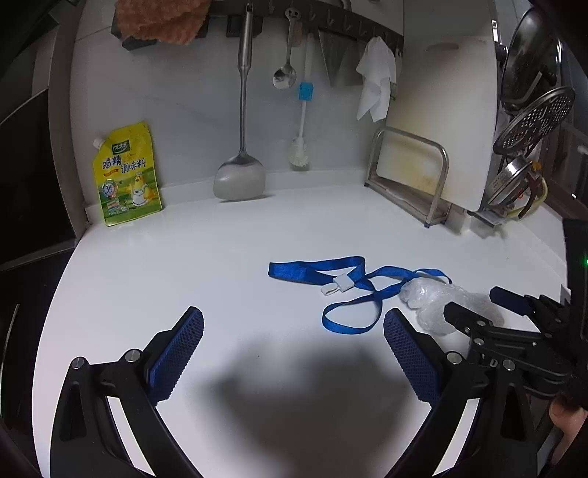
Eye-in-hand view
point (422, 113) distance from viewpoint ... 36.0 cm
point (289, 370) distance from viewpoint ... 17.1 cm
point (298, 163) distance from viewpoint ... 45.9 cm
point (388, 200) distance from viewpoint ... 49.7 cm
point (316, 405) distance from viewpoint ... 14.6 cm
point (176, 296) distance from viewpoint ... 22.3 cm
